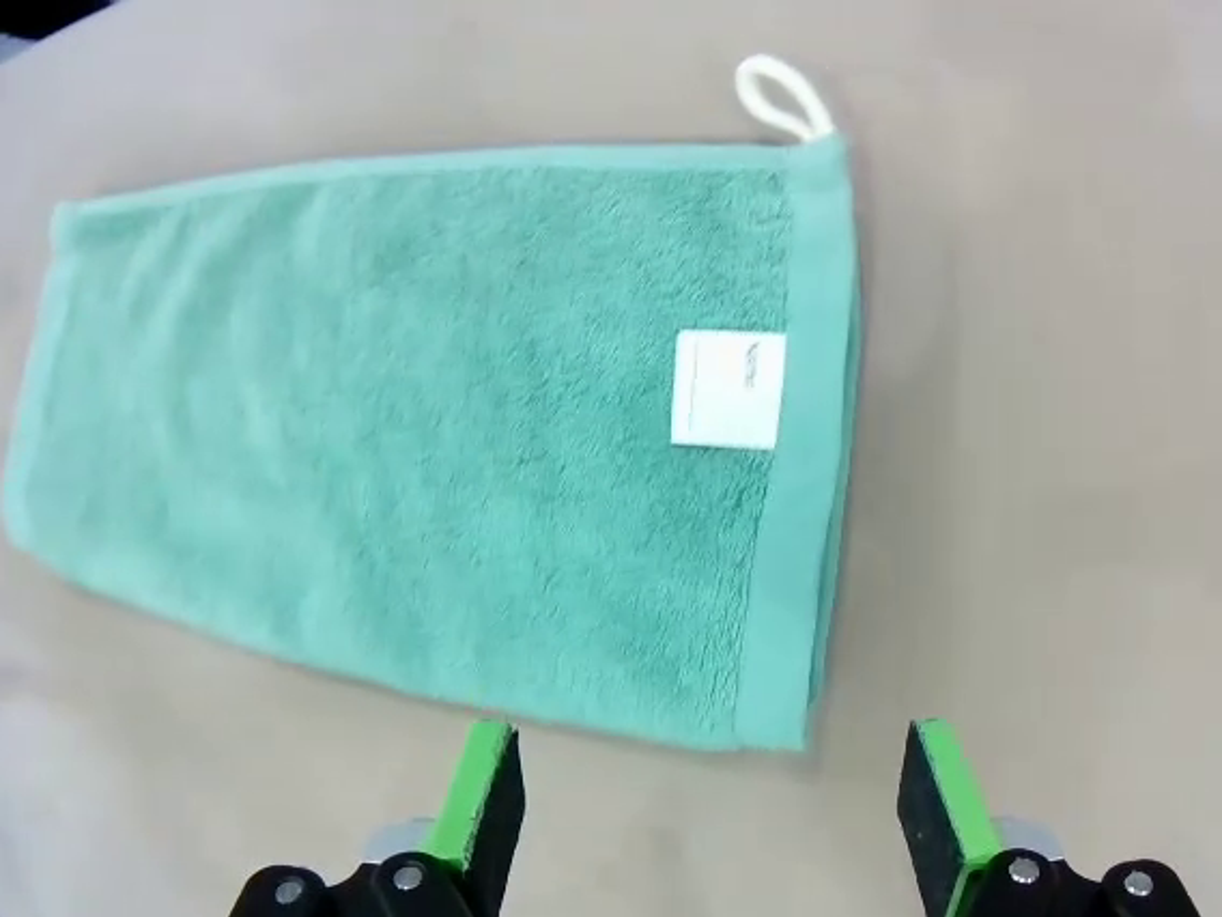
The white label measures 1.2 in across.
From the viewpoint of this photo, the white label is 8.6 in away.
